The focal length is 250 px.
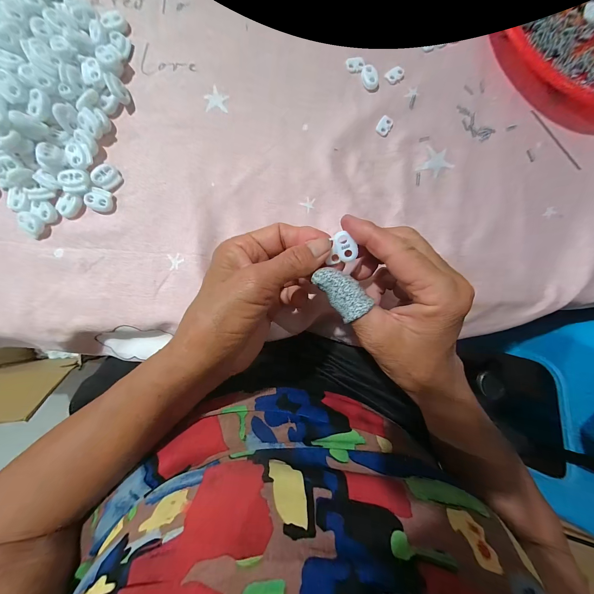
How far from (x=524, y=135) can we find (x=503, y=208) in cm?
8.3

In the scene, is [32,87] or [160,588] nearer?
[160,588]

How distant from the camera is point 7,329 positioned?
217 millimetres

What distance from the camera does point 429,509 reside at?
0.15 m

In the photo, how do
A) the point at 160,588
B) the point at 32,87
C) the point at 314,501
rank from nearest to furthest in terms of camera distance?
the point at 160,588, the point at 314,501, the point at 32,87

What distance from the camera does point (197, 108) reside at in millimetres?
237

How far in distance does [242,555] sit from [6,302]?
0.885 ft

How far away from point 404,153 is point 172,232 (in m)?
0.24

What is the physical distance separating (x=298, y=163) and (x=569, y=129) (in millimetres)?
291

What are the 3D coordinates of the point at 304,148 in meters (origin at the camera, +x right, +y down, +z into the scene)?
(0.007, -0.143, 0.244)

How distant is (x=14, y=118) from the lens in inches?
7.65

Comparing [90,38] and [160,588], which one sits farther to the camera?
[90,38]

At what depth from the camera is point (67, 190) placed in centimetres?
21.3

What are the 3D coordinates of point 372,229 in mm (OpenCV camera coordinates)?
(48, -43, 163)

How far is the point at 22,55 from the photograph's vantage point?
0.20 m

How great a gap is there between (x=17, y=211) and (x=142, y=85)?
154 millimetres

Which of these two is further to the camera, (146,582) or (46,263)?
(46,263)

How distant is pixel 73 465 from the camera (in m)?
0.17

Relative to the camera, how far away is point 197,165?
0.770ft

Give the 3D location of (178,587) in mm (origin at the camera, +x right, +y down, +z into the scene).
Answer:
(-51, 125, 109)

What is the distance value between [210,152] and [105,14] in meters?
0.14

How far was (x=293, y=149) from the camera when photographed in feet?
0.80

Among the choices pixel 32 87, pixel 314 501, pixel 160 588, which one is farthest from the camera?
pixel 32 87
